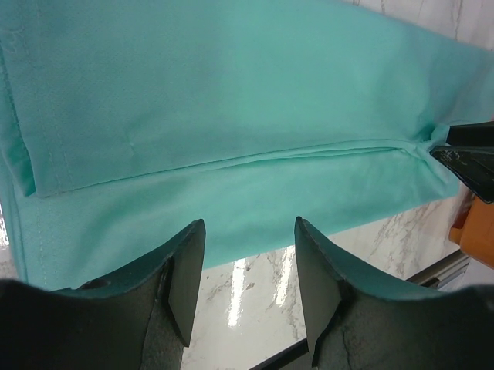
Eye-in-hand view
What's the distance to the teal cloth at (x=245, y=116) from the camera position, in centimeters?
22.6
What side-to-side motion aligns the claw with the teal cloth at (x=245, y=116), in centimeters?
left by 0.2
